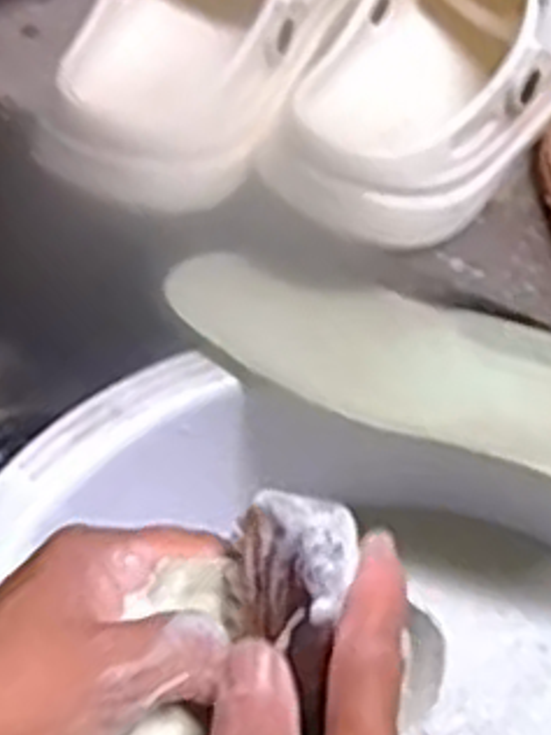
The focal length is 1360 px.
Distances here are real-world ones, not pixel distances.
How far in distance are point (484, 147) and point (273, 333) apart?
13.4cm

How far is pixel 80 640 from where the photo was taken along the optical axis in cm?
35.9

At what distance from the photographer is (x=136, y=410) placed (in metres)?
0.58

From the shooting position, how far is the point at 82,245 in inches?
36.32

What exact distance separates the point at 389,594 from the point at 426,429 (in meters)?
0.18

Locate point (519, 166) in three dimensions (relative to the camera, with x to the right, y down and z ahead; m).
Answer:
(0.117, -0.096, 0.648)

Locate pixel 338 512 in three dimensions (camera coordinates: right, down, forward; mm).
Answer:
(19, 43, 405)

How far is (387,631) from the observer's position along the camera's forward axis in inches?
15.38

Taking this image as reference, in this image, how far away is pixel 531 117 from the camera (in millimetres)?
635

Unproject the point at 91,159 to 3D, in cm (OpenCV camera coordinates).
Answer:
(-8.1, -9.2, 60.1)

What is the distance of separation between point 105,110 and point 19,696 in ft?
1.07

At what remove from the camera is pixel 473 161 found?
2.023ft

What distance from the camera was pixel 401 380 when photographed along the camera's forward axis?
579 mm

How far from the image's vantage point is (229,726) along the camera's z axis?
0.36 metres

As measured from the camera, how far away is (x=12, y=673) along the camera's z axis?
355 mm

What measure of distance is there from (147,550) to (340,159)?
24.9cm

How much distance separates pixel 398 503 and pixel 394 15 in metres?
0.24
